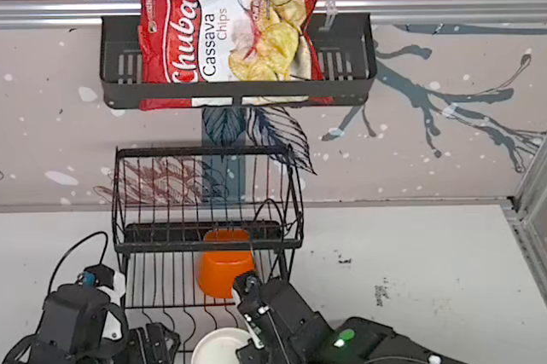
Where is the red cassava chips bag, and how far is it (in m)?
(203, 45), 0.885 m
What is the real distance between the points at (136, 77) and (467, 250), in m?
0.697
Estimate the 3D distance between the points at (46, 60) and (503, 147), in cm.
85.5
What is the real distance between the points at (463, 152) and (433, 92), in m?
0.162
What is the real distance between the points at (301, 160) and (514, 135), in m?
0.394
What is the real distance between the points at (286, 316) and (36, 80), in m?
0.669
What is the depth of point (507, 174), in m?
1.219
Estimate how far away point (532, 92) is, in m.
1.078
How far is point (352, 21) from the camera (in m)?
0.932
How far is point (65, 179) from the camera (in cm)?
122.7
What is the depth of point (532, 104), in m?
1.094
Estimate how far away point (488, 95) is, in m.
1.097
